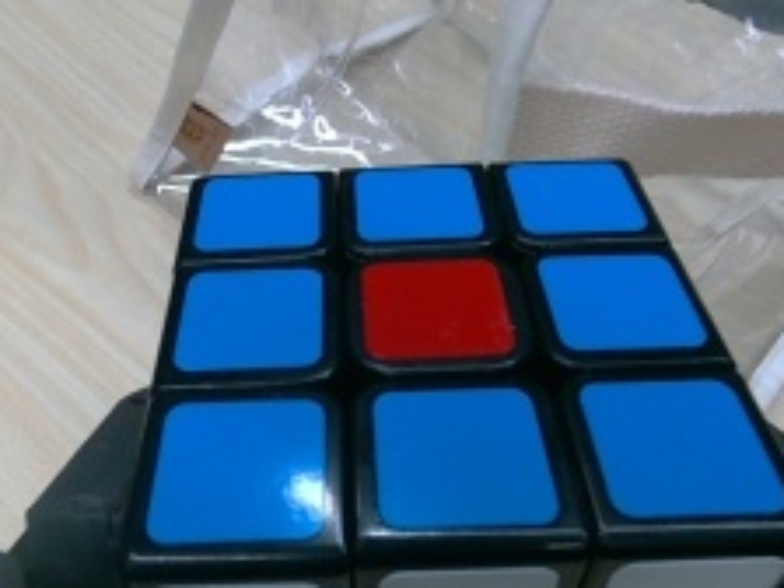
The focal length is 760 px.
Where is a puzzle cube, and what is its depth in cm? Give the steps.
Location: (467, 512)
Edges: (136, 471), (783, 460)
Apparent span = √((783 - 136)² + (471 - 460)²) = 647 px
True span ≈ 5.9 cm
Distance = focal length · true span / apparent span = 760 · 5.9 / 647 = 6.9 cm
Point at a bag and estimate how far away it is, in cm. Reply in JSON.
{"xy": [726, 71], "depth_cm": 39.5}
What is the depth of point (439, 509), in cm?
6.7
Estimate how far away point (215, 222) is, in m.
0.093
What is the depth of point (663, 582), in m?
0.068
